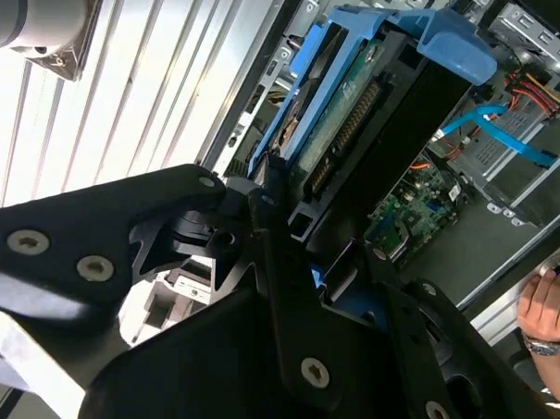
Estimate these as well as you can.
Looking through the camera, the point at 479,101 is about 16.8 in away.
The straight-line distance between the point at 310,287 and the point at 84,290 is 1.8 in.
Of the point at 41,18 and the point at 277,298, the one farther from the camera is the point at 41,18.
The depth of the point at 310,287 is 3.3 in.
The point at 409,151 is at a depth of 4.6 in.
